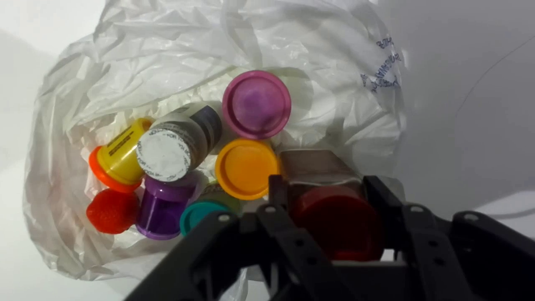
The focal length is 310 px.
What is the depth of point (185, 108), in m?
0.24
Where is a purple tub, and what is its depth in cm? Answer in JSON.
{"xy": [161, 215], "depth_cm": 28.2}
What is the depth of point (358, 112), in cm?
23.6
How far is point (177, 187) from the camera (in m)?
0.27
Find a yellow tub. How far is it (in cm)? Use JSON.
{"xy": [125, 146], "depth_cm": 25.9}
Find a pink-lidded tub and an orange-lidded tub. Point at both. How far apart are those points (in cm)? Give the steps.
Pink-lidded tub: at (256, 104), depth ≈ 22.6 cm
Orange-lidded tub: at (247, 169), depth ≈ 24.3 cm
Difference in the image plane ≈ 4.9 cm
Depth difference = 24.3 - 22.6 = 1.7 cm
Straight-line distance = √(difference in the image plane² + depth difference²) = √(4.9² + 1.7²) = 5.2 cm
